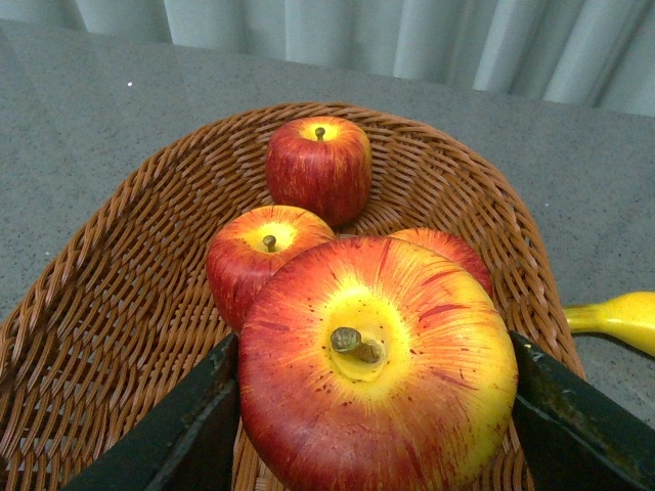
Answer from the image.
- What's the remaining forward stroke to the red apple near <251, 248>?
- about 9.3 cm
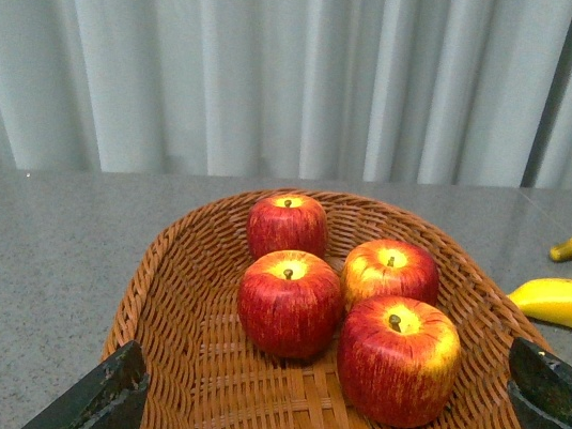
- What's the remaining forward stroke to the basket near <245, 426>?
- about 8.5 cm
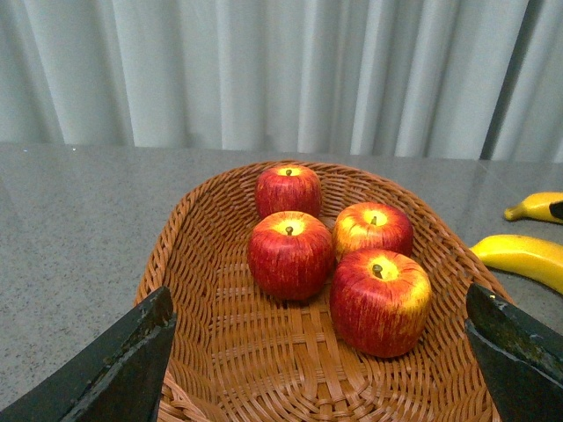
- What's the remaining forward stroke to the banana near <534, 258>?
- about 19.2 cm
